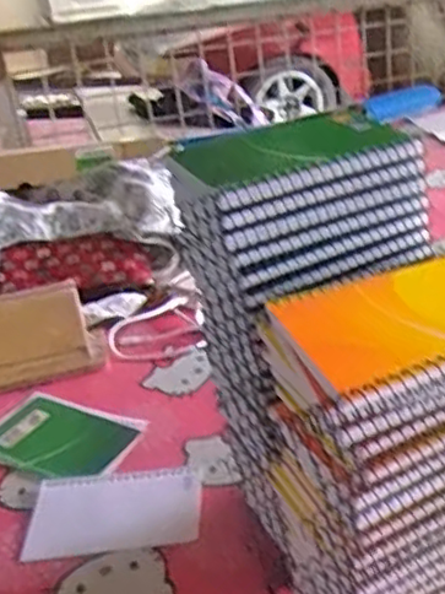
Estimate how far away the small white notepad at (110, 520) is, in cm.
57.9
